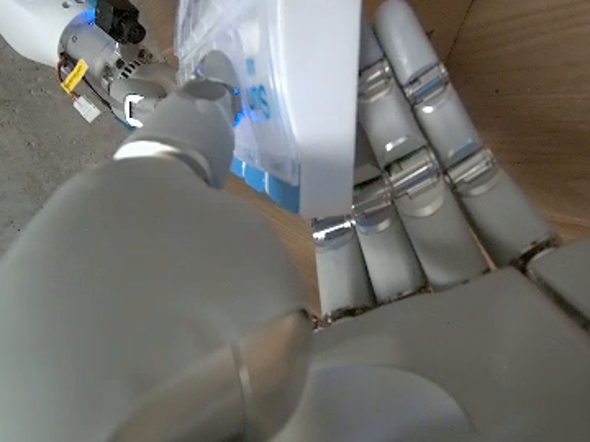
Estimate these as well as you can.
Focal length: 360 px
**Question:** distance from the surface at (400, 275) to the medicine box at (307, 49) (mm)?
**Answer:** roughly 60 mm

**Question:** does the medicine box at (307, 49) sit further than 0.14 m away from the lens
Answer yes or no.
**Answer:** no

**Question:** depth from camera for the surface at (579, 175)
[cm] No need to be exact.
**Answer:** roughly 20 cm

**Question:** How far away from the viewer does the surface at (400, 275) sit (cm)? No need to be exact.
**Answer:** roughly 10 cm

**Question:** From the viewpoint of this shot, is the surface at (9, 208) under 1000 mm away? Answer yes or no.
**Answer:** yes

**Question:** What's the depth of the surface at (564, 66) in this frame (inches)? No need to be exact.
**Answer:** roughly 7 in

